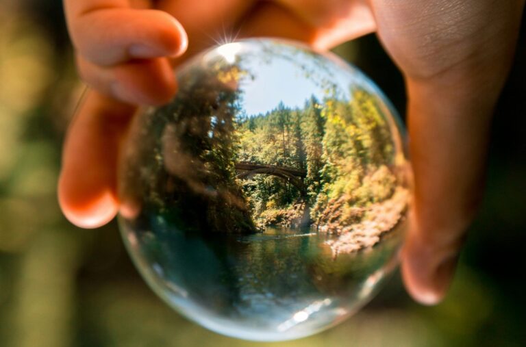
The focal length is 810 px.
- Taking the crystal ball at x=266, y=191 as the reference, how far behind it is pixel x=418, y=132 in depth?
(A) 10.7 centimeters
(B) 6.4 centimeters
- B
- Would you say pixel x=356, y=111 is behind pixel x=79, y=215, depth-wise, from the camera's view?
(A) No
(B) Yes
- A
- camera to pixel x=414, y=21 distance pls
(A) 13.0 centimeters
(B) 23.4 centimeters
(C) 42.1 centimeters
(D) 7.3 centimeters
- B
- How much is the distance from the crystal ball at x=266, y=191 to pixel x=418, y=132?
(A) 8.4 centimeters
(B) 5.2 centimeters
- A
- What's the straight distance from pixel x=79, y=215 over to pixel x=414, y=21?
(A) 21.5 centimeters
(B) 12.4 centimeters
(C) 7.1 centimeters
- B
